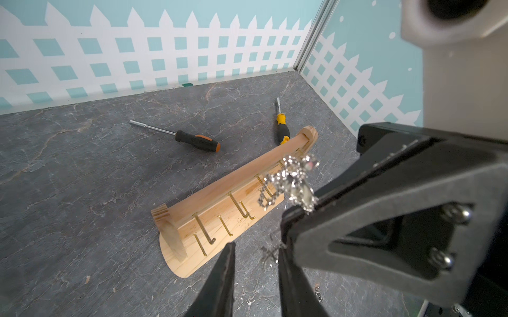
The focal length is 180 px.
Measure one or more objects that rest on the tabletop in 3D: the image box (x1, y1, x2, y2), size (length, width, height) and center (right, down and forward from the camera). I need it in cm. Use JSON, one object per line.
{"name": "black yellow screwdriver", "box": [129, 120, 220, 152], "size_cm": [20.0, 2.2, 3.1], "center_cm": [-17.5, -4.7, 39.4]}

